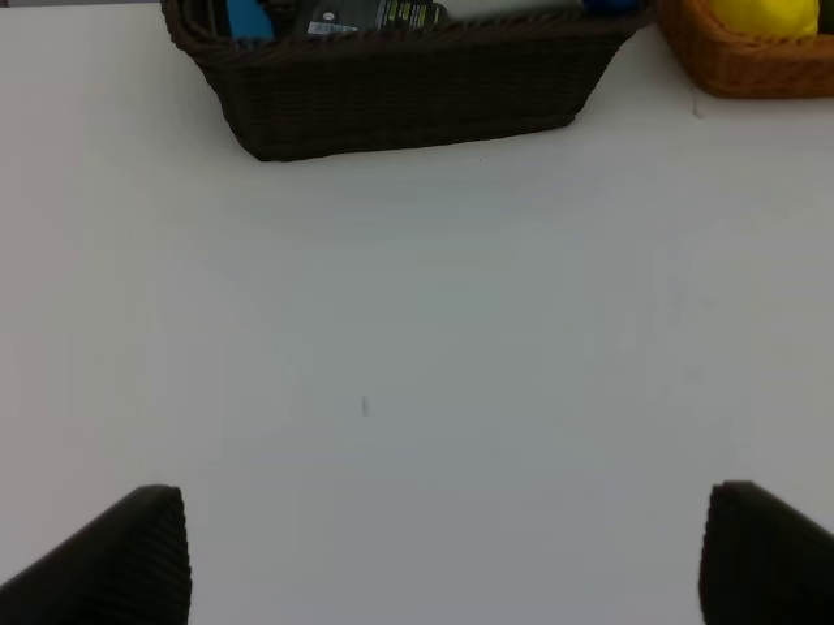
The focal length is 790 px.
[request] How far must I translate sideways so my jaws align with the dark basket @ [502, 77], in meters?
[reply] 0.05 meters to the right
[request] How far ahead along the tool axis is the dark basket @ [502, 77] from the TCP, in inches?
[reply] 17 inches
